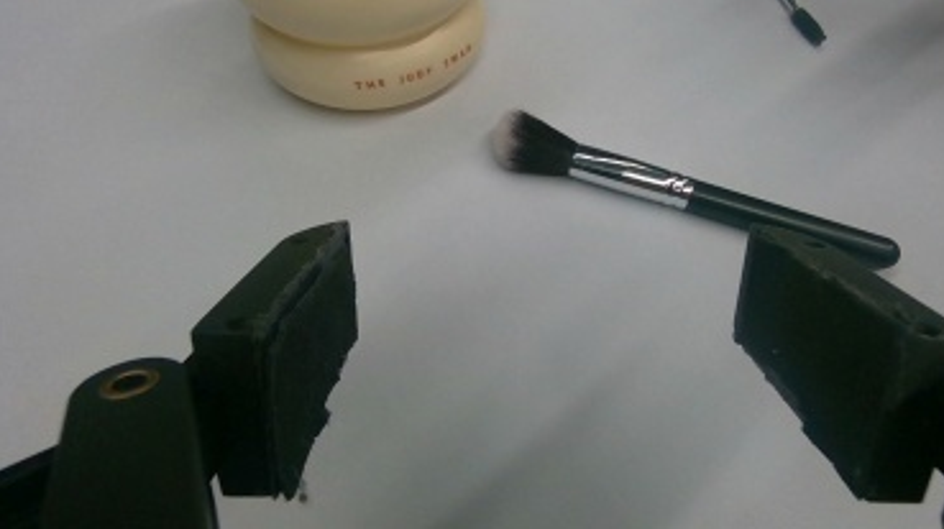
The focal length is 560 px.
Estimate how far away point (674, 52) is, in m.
0.270
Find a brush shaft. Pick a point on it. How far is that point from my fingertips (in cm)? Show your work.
Where the fingertips would meet: pixel (546, 259), depth: about 11.4 cm
Brush shaft: pixel (730, 208), depth: about 20.5 cm
Ahead = object depth - fingertip depth = 20.5 - 11.4 = 9.1 cm
Right of the fingertips: about 7.6 cm
Down from the fingertips: about -1.3 cm
Distance = sqrt(ahead^2 + right^2 + down^2) = sqrt(9.1^2 + 7.6^2 + (-1.3)^2) = 11.9 cm
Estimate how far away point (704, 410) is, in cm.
16.8
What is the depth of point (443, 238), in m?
0.202
